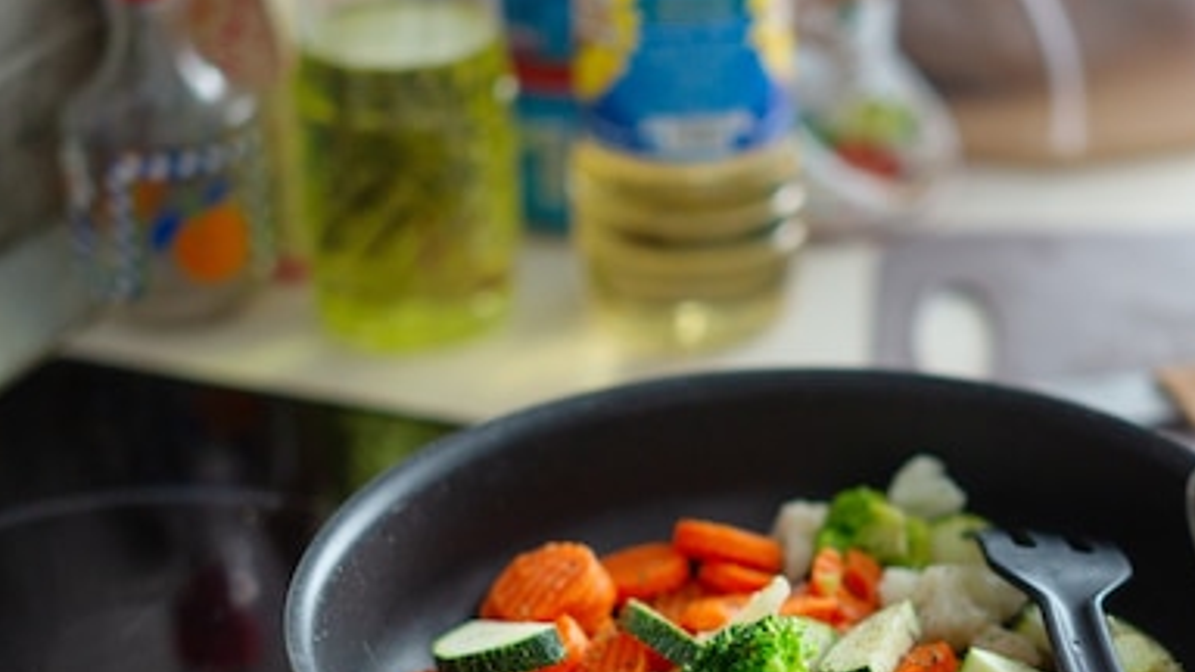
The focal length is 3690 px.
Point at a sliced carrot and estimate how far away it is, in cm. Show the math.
Pixel: (552, 586)
Endpoints: (490, 589), (614, 583)
Size in pixels = sqrt((614 - 490)^2 + (589 - 583)^2) = 124 px
Physical size: about 3.7 cm
Distance = focal length * physical size / size in pixels = 3690 * 3.7 / 124 = 110.1 cm
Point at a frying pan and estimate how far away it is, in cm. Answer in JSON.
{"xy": [1009, 471], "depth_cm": 113.8}
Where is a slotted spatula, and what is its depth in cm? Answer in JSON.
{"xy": [1090, 651], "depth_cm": 101.5}
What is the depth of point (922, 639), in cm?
106.9
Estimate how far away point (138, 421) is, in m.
1.244
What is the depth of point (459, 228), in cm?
127.6
